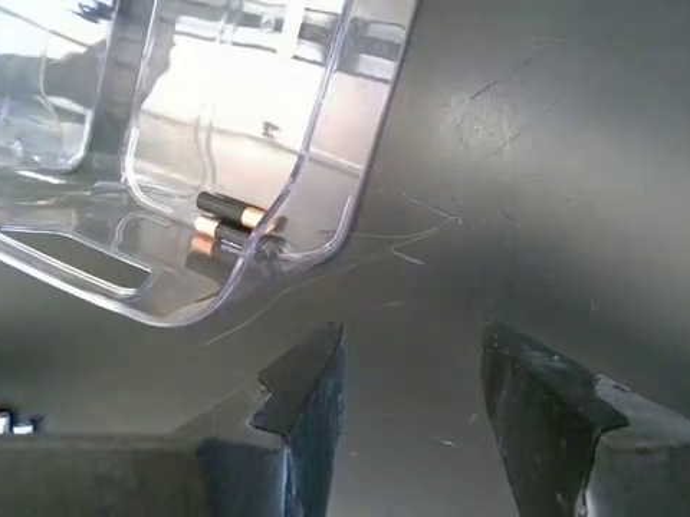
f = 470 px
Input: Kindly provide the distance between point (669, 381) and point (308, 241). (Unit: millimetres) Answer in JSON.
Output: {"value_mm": 177}
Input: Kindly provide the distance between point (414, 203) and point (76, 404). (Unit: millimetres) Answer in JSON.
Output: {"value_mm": 257}
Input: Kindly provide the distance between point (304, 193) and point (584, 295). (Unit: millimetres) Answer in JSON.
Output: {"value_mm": 144}
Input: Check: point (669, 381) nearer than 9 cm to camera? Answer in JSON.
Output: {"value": false}
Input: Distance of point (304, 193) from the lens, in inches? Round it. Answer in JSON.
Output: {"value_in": 10}
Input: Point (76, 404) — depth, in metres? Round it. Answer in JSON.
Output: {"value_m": 0.31}
